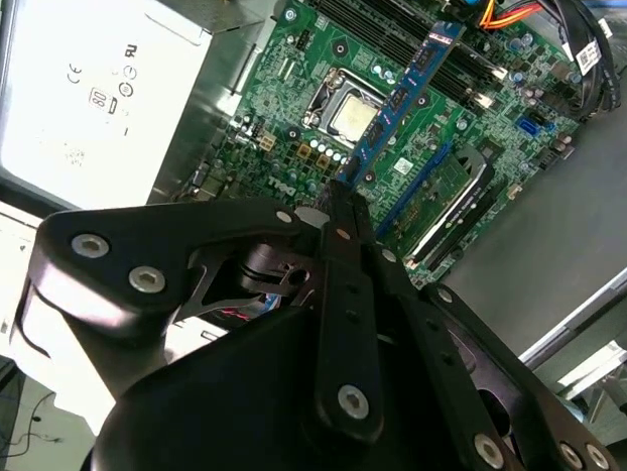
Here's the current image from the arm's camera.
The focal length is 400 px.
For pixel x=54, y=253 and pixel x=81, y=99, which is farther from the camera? Pixel x=81, y=99.
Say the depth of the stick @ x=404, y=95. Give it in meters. 0.169m.
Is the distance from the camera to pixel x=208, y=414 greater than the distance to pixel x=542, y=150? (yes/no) No.
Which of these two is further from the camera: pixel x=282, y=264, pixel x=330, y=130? Pixel x=330, y=130.
